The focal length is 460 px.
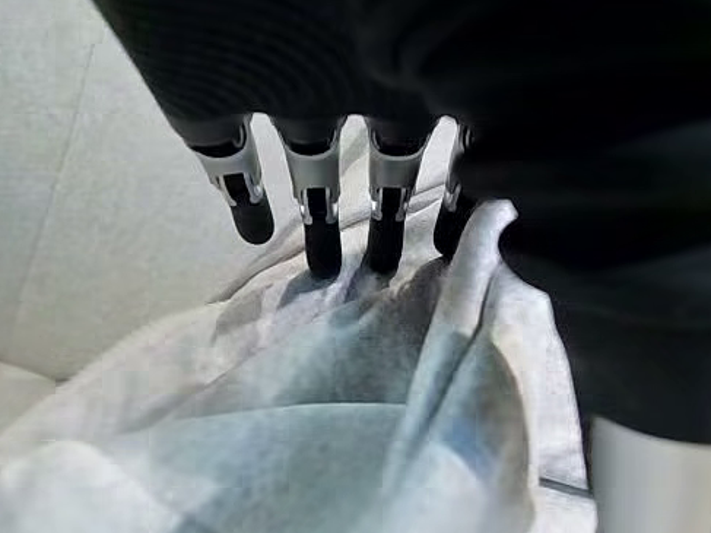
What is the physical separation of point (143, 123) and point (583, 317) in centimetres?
41.9

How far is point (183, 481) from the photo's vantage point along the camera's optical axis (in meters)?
0.123

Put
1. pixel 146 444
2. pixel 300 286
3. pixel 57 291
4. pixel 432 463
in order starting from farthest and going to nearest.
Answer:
pixel 57 291
pixel 300 286
pixel 146 444
pixel 432 463

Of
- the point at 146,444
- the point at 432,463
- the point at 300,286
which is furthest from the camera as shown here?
the point at 300,286

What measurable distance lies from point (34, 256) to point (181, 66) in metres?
0.429

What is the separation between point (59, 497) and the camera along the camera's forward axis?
4.90 inches

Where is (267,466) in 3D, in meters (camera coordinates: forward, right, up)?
(0.121, -0.024, -0.055)

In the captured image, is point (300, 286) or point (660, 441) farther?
point (300, 286)

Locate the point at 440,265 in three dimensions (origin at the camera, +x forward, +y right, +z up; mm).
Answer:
(175, 32, 0)

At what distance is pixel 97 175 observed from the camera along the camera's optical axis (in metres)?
0.405

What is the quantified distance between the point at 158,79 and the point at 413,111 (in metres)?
0.046

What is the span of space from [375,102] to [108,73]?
0.379 m

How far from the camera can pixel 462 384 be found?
0.123 metres

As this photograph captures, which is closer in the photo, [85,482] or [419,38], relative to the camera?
[419,38]

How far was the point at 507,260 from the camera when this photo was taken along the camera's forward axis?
0.238 feet

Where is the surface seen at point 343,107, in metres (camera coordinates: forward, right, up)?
(0.087, -0.002, 0.029)

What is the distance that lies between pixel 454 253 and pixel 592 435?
0.092 m

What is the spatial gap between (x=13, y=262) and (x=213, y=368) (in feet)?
1.158

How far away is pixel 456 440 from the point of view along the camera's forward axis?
115 millimetres

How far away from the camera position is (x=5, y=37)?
1.148 ft

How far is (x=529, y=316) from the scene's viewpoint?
0.140 metres

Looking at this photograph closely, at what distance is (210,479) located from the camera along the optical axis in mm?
122

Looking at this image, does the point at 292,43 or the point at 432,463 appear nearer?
the point at 292,43
